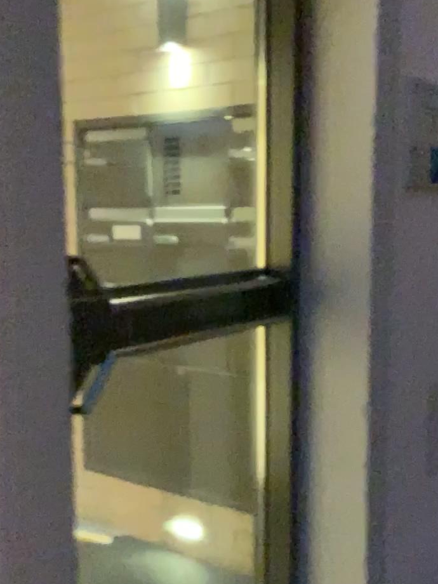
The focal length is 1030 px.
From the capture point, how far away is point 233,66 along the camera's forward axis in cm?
286

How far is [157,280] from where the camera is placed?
94.0 inches

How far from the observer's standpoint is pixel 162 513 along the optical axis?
13.0 feet

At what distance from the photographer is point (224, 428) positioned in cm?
297

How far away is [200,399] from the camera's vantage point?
302cm

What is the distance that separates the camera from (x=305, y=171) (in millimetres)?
2763

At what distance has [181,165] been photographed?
3713 millimetres

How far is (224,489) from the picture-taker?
300cm

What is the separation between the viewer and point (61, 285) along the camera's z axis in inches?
65.0

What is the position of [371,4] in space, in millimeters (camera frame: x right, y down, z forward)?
(384, -721, 2647)

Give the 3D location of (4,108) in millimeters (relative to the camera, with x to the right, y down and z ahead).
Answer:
(-290, -246, 1412)

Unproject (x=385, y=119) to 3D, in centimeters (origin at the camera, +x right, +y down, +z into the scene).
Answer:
(44, -46, 276)
